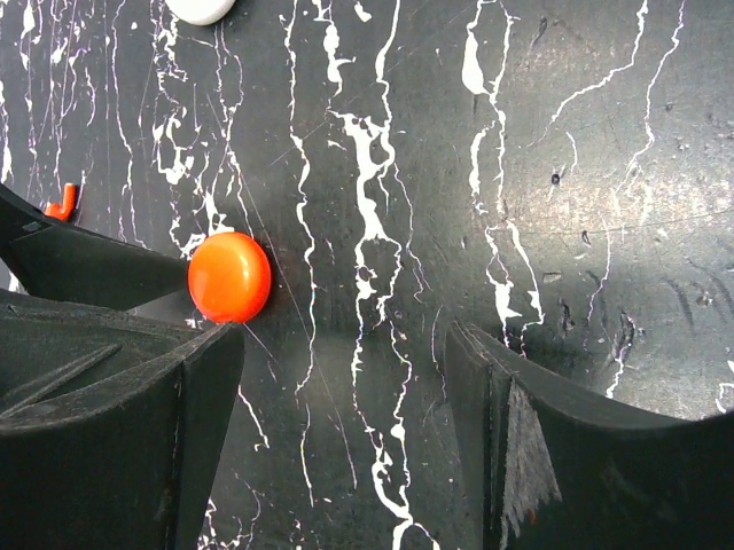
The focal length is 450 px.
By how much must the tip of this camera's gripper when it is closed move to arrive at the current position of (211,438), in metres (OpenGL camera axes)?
(-0.032, -0.024, 0.034)

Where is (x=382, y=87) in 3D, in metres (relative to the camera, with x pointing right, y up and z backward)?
(0.007, 0.090, -0.211)

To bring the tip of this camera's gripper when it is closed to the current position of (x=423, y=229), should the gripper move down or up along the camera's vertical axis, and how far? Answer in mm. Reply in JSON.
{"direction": "up", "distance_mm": 39}

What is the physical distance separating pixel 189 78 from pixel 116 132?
2.81 inches

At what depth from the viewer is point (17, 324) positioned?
14.5 cm

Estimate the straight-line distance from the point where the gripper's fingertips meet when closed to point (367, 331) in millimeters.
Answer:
70

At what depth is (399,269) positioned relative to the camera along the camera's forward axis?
210mm

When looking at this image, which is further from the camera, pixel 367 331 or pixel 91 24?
pixel 91 24

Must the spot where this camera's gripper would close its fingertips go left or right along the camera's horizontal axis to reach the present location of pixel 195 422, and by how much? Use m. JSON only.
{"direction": "left", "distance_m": 0.032}

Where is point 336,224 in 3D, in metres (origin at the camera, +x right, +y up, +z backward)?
(-0.015, 0.027, -0.224)

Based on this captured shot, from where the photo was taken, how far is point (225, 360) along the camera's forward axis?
12.8cm

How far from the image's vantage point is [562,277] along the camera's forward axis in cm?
17.9

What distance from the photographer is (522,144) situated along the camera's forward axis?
18.5cm

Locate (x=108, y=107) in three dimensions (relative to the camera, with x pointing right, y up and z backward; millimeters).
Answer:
(-174, 115, -299)

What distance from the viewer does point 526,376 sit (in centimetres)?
9.4

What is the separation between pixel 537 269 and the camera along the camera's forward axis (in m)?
0.184

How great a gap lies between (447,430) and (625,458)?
0.518 feet

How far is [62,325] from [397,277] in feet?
0.434

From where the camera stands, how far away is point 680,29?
0.160 metres

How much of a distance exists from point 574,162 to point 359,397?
0.464ft

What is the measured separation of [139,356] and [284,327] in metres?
0.086

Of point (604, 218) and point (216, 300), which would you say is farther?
point (216, 300)

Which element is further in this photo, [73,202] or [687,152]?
[73,202]

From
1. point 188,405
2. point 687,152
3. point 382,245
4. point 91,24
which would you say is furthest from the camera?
point 91,24

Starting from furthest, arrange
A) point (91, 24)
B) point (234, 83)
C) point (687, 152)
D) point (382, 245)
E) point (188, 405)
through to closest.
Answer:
1. point (91, 24)
2. point (234, 83)
3. point (382, 245)
4. point (687, 152)
5. point (188, 405)

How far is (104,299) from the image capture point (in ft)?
0.805
